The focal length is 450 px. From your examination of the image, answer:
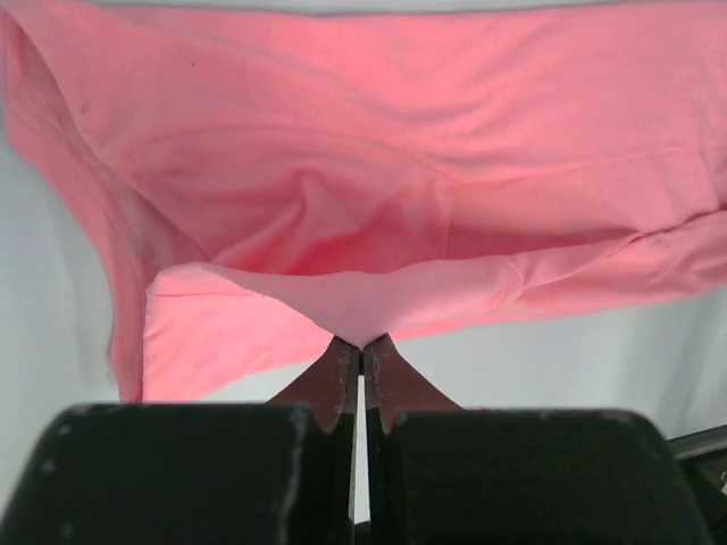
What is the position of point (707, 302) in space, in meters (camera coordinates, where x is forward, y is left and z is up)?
(0.440, -0.346, -0.031)

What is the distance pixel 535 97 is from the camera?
291 millimetres

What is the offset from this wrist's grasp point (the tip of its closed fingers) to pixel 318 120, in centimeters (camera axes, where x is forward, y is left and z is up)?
(9.9, 2.4, 10.3)

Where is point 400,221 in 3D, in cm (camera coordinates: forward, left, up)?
(28.8, -2.3, 3.3)

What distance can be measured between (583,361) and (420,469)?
0.43 metres

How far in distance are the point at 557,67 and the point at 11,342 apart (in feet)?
1.22

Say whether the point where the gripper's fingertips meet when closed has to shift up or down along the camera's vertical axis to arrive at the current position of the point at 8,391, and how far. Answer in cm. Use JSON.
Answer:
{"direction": "down", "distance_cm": 5.2}

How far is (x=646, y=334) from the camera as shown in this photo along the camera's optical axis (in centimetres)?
42.8

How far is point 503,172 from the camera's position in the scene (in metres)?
0.30

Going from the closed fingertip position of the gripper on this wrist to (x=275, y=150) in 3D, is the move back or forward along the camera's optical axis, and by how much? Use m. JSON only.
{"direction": "forward", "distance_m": 0.096}

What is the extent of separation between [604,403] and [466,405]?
0.17m

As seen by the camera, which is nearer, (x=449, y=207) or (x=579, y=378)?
(x=449, y=207)

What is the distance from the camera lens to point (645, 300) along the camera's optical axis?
394 millimetres

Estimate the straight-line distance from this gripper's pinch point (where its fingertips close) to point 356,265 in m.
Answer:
0.14

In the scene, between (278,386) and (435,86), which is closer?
(435,86)

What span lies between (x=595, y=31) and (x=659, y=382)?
0.37m

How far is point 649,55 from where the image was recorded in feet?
1.04

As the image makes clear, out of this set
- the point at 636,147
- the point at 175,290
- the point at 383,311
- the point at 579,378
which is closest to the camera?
the point at 383,311

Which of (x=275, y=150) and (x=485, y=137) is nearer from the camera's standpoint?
(x=275, y=150)

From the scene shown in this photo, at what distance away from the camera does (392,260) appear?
0.29 m

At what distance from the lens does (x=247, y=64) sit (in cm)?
22.7

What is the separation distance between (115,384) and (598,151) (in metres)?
0.37

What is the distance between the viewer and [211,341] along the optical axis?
26.8 centimetres

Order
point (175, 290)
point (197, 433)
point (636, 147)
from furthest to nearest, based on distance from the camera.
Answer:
point (636, 147), point (175, 290), point (197, 433)

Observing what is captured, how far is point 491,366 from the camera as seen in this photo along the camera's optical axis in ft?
1.22

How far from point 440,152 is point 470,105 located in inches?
1.37

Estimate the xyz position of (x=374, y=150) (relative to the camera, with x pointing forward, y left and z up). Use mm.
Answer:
(265, -5, 73)
